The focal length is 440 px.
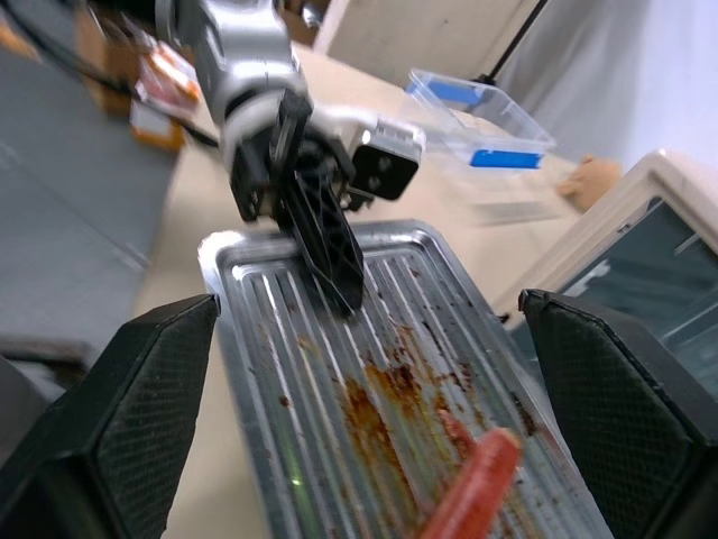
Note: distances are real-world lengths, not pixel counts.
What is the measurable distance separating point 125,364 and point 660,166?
27.7cm

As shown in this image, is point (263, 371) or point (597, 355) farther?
point (263, 371)

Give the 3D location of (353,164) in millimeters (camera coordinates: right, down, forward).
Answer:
(0, -60, 254)

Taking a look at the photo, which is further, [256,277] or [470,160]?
[470,160]

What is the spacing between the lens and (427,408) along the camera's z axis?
8.75 inches

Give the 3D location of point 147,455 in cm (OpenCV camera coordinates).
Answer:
(-3.1, 2.8, 6.5)

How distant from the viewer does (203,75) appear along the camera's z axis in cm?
26.2

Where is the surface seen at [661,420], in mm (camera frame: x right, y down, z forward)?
(42, 21, 60)

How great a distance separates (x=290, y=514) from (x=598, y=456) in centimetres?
13.3

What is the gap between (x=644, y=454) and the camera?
0.062 meters

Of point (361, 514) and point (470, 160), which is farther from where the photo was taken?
point (470, 160)

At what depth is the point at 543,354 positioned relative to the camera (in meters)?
0.095

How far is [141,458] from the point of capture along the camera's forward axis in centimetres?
6.4

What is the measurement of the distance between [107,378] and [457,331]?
217 millimetres

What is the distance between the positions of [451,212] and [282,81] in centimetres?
30.3

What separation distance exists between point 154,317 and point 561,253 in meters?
0.269

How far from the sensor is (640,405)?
6.3cm

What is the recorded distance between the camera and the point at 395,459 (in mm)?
202

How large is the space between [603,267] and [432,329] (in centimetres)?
12.7

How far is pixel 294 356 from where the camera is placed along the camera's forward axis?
0.210m

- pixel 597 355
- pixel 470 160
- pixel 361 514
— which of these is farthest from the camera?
pixel 470 160

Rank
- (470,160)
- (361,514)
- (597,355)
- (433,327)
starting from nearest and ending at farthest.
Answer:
(597,355), (361,514), (433,327), (470,160)

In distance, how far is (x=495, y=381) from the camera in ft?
0.808
